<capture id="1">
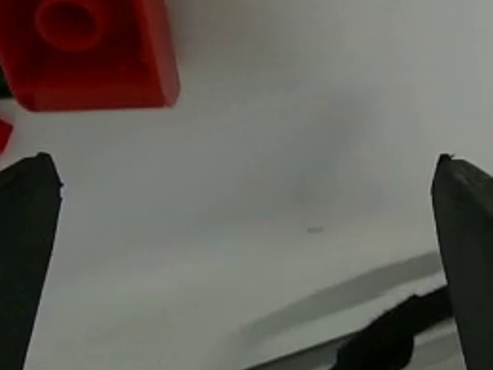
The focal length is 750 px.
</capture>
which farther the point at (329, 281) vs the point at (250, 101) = The point at (329, 281)
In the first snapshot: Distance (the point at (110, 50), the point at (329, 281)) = 0.121 metres
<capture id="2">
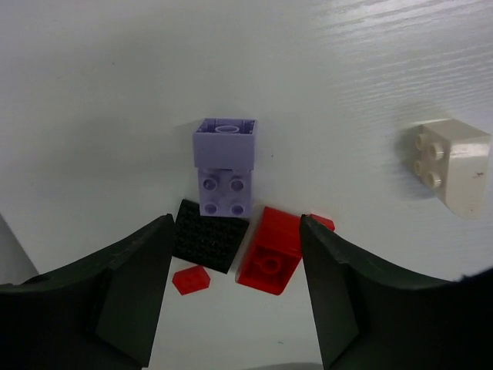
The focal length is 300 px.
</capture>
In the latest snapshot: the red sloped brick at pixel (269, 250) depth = 0.192 metres
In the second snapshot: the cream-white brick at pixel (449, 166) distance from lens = 0.149 metres
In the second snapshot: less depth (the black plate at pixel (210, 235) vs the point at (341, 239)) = The point at (341, 239)
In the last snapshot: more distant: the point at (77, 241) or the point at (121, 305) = The point at (77, 241)
